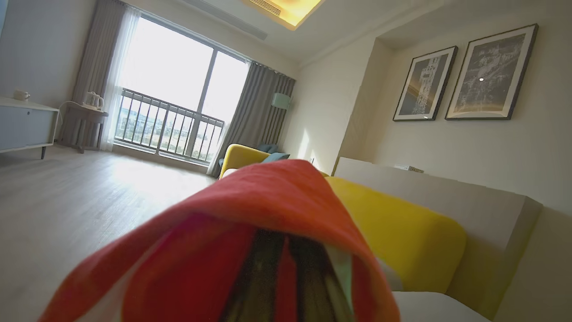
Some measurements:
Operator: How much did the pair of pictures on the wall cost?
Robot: The cost of the pictures cannot be determined from the photo.
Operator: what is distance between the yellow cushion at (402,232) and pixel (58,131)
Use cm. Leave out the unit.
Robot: 349
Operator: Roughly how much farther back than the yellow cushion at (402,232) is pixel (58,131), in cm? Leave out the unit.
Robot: 133
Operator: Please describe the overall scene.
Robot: The photo shows a bright living room with a pale floor, viewed at a tilted angle. A red piece of fabric fills much of the foreground, with yellow seating behind it and two framed pictures on the wall to the right. Daylight enters through a large window flanked by curtains, with a railing outside.
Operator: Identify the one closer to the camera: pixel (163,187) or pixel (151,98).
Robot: pixel (163,187)
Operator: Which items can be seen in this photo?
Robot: The photo shows a red cloth, a yellow sofa, two framed pictures, a window with curtains, a railing, a lamp, a cabinet and a small side table.
